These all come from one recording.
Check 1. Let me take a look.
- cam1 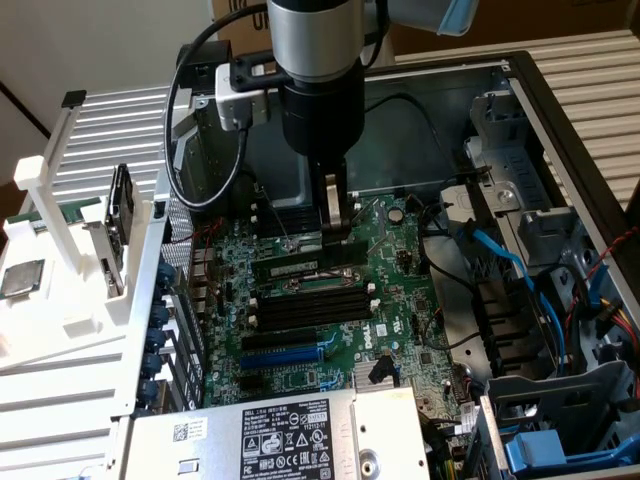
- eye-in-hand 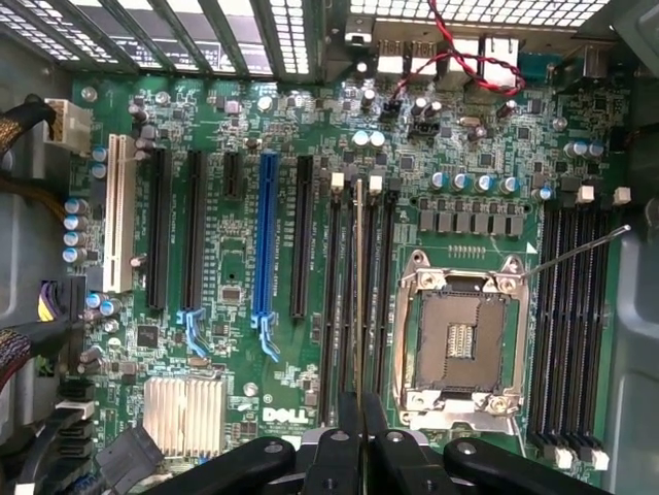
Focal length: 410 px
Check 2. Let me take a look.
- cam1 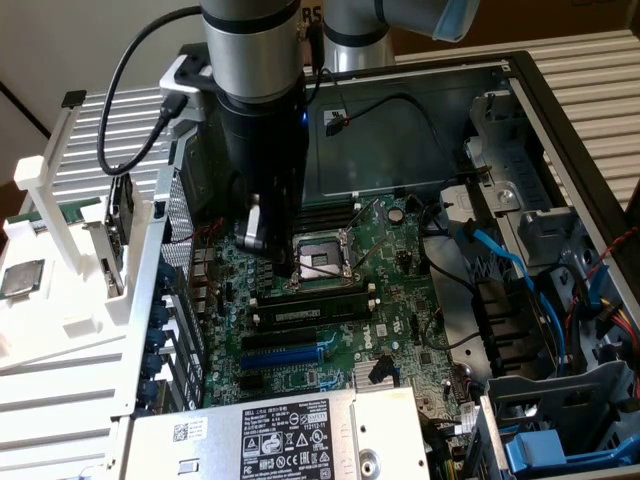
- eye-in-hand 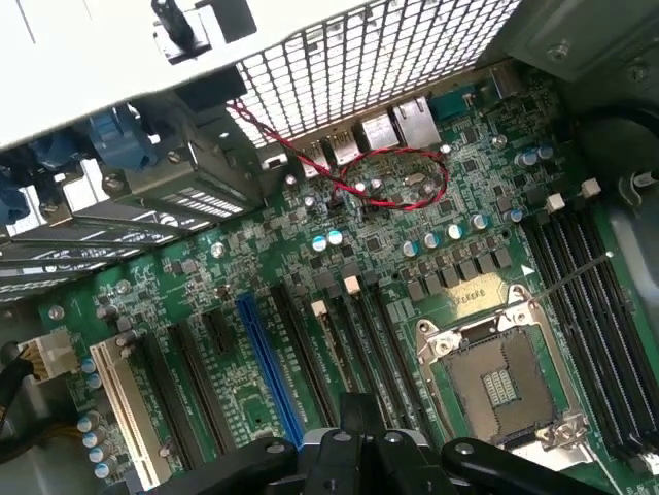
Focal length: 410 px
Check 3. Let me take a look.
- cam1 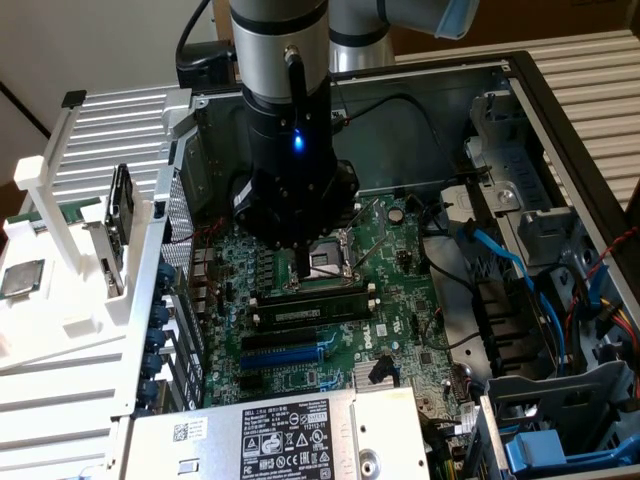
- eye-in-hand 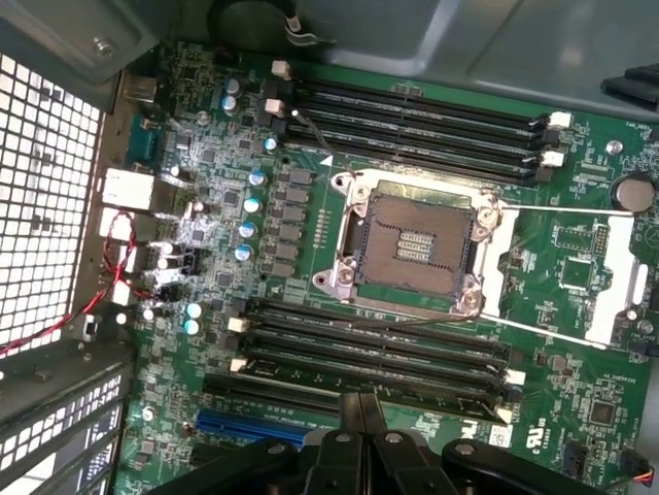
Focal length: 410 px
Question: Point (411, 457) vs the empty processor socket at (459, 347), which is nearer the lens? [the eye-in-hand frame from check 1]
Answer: point (411, 457)

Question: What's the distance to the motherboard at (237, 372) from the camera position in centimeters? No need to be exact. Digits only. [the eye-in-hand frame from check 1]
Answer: 24

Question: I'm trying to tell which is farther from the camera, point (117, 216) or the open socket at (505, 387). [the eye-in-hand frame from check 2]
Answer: open socket at (505, 387)

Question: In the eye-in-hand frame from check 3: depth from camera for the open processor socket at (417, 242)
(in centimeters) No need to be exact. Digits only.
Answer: 23

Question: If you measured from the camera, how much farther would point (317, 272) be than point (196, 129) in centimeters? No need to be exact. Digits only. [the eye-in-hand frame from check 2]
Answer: 10

